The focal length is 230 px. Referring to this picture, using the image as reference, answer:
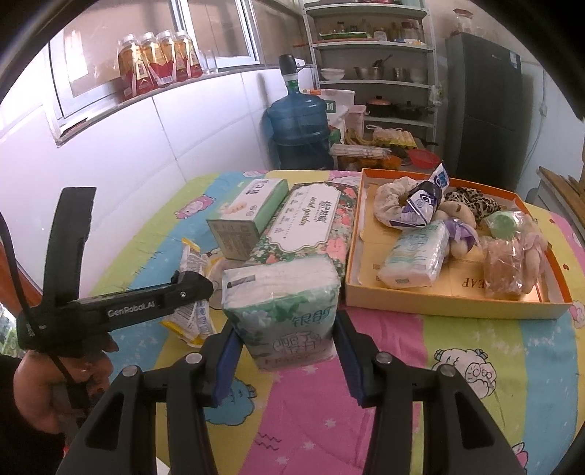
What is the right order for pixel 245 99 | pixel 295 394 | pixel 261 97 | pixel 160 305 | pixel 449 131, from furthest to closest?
pixel 449 131, pixel 261 97, pixel 245 99, pixel 295 394, pixel 160 305

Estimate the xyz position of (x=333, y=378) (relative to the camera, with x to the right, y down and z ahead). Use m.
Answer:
(0.036, 0.100, 0.161)

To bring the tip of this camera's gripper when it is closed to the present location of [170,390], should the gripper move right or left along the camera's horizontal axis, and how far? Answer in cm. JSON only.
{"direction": "left", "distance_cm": 4.0}

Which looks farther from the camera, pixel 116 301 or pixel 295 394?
pixel 295 394

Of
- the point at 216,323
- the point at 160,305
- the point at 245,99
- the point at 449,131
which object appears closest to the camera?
the point at 160,305

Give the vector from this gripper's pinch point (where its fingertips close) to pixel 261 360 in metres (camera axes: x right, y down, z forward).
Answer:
(-0.017, 0.021, -0.015)

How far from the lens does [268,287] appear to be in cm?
9.4

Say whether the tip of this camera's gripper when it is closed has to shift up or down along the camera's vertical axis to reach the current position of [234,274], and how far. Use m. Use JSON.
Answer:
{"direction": "up", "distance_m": 0.028}

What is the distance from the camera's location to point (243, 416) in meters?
0.15

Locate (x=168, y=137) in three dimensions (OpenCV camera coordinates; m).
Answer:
(-0.306, -0.299, 0.450)

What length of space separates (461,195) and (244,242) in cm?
31.3

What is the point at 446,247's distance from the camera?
0.619 ft

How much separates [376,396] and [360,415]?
108 millimetres

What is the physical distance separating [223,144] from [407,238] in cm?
67.0

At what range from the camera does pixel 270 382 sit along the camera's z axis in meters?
0.17

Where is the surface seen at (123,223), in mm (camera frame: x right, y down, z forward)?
(-357, -70, 383)

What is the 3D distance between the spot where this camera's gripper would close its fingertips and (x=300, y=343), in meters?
0.02

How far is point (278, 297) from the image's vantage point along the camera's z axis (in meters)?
0.09

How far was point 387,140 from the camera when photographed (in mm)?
1134

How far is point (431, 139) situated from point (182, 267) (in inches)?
82.98

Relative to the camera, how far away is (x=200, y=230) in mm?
345

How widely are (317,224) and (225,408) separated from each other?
0.612 feet

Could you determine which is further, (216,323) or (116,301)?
(216,323)

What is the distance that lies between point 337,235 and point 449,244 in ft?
0.40

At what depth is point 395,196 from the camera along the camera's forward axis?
0.28 metres

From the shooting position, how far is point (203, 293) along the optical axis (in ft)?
0.63

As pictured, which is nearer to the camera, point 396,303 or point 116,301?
point 116,301
